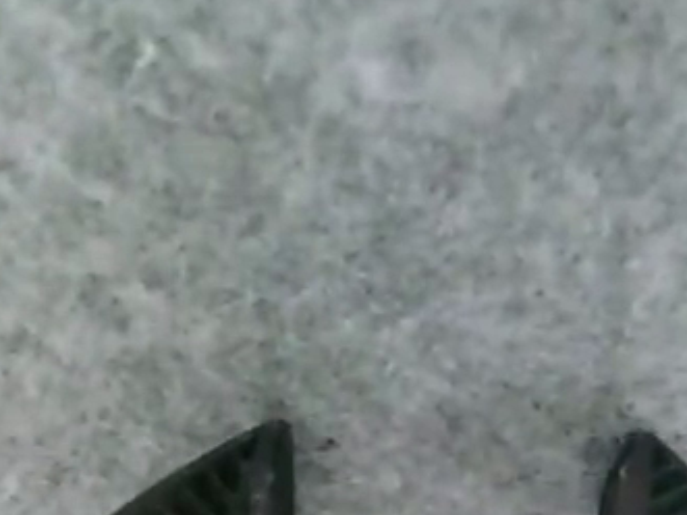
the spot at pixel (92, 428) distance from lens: 11 centimeters
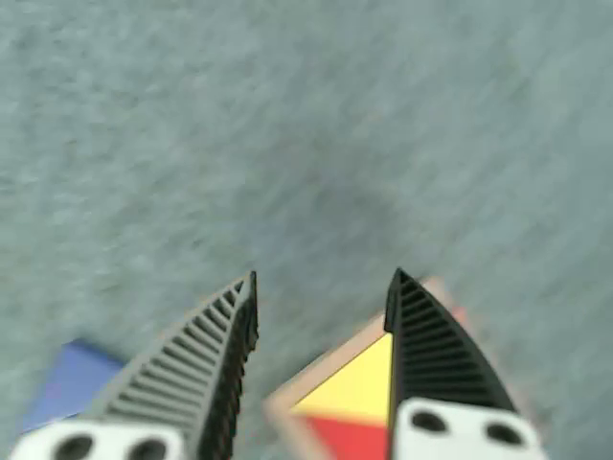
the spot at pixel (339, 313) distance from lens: 21 centimeters
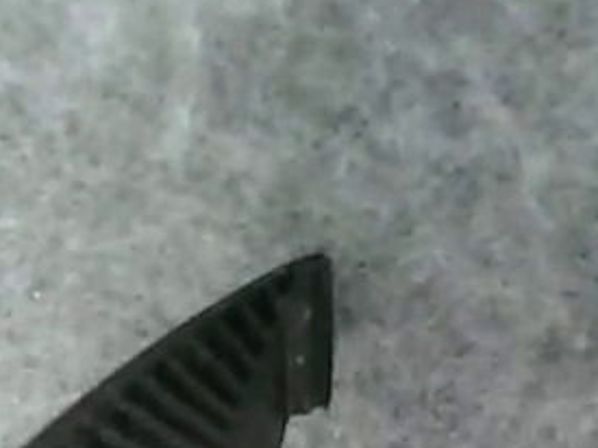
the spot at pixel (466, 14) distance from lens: 10 centimeters
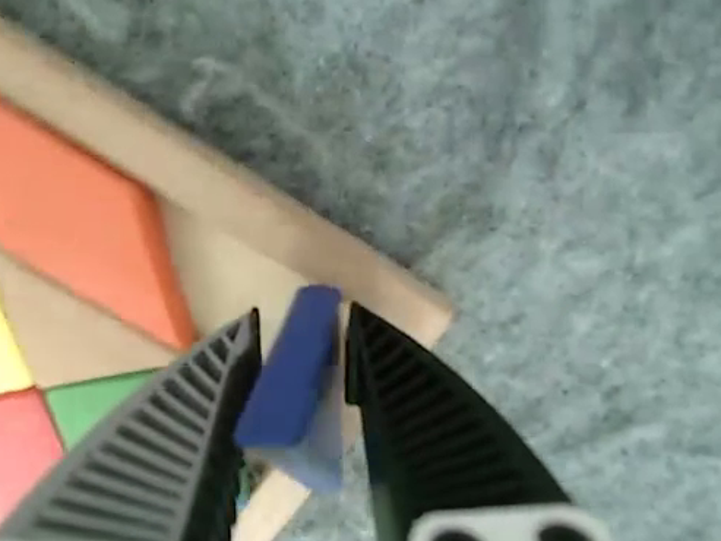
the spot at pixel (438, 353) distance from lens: 14 centimeters
